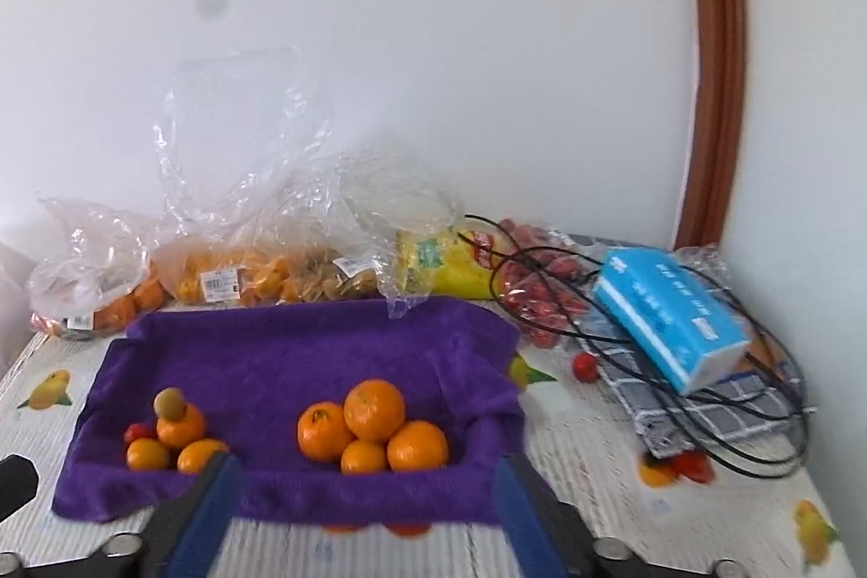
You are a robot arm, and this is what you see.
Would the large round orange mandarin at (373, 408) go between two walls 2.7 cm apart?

no

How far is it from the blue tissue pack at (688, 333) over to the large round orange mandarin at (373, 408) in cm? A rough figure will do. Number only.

28

